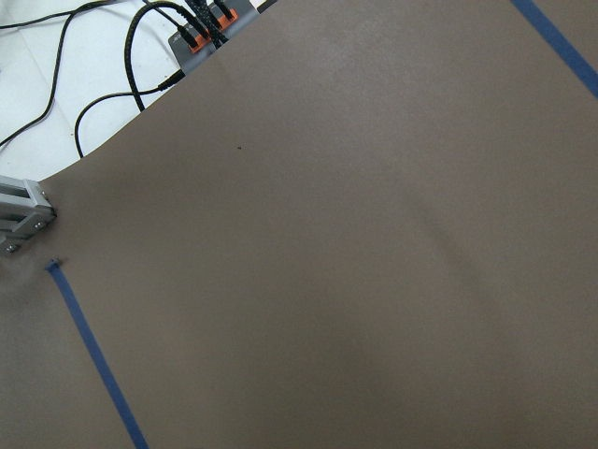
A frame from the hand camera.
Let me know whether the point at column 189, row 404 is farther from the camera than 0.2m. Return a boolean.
true
